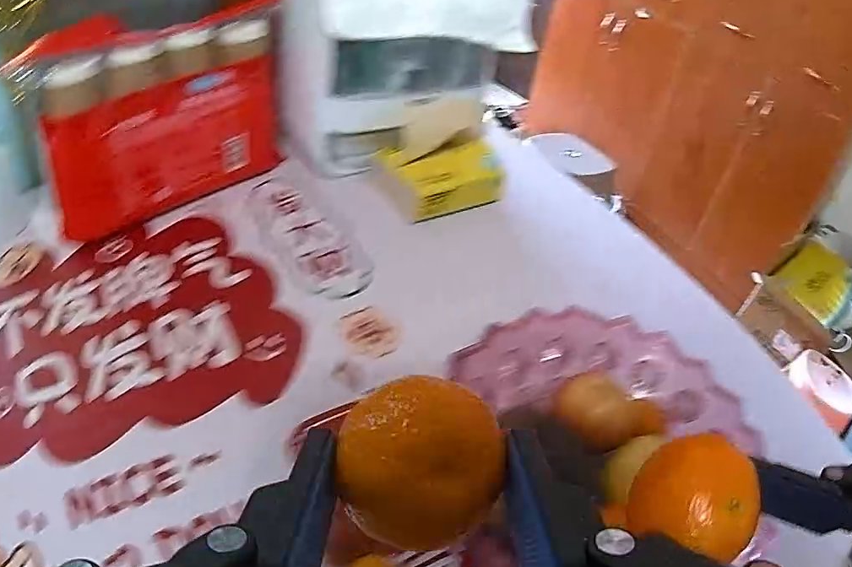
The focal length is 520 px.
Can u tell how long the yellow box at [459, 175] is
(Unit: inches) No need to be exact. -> 6 inches
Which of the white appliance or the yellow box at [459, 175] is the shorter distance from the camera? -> The white appliance
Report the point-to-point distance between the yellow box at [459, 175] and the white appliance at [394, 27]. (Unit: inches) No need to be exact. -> 7 inches
